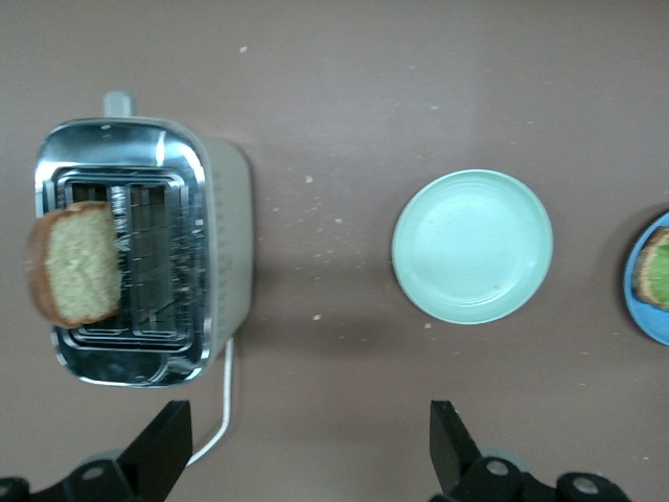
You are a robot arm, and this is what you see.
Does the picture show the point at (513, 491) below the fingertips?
yes

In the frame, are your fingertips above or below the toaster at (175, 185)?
below

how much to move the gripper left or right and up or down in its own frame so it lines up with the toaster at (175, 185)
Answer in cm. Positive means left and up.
(+13.2, +10.6)

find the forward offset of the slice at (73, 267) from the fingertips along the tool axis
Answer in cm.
18.1

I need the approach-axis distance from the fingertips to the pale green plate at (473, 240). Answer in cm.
37.1

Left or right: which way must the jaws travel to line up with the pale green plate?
right

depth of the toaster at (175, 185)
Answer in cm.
35.2

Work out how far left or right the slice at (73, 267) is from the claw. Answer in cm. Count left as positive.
+21.4

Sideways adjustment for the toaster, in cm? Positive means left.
+13.2

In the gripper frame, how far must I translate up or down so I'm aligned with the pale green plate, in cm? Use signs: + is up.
+5.0

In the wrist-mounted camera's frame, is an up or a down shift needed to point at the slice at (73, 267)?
up

